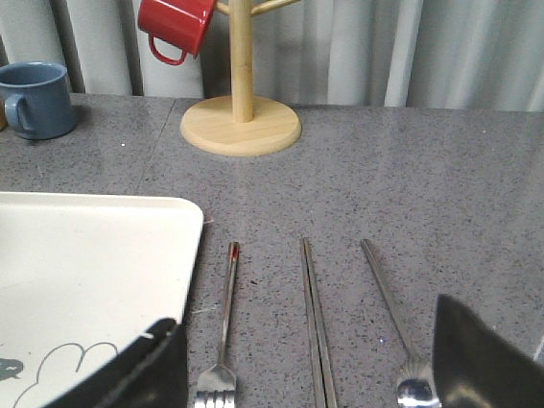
Query: Which side of the spoon at (418, 402) is the fork at (216, 386) on in the image, left or right?
Result: left
Query: Which vertical image direction should the gripper follow to keep its distance from the spoon at (418, 402)?
Result: up
